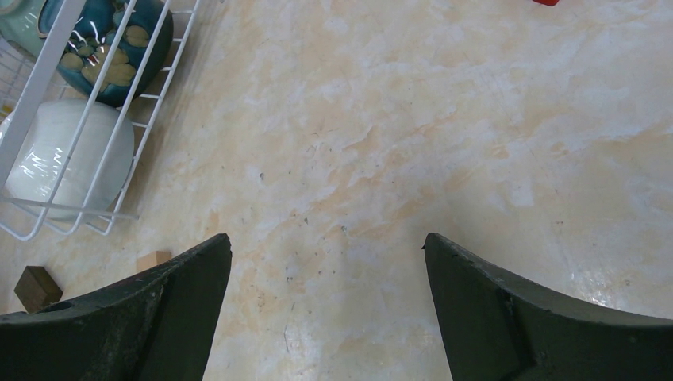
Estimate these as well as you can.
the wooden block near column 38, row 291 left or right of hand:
Left.
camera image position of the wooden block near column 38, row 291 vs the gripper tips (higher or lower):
Lower.
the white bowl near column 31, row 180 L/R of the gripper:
Left.
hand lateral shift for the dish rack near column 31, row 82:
194 mm to the left.
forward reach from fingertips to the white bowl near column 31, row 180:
99 mm.
